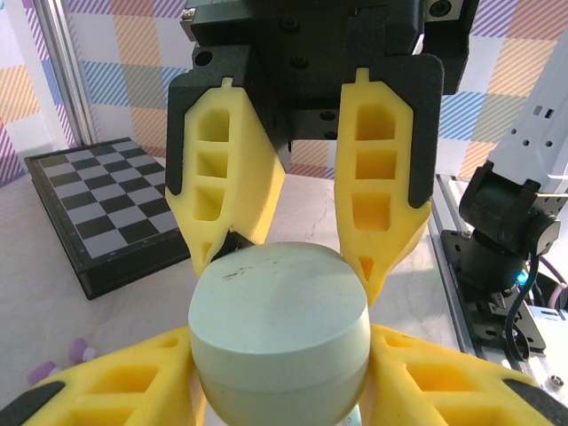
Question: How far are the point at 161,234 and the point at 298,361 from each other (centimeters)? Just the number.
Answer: 39.2

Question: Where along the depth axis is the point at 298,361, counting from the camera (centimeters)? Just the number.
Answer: 6.3

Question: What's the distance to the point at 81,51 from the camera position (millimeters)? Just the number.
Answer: 715

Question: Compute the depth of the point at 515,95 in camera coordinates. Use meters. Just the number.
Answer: 0.601

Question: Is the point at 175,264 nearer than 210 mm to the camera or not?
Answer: No.

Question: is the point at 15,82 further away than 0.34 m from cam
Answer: Yes.

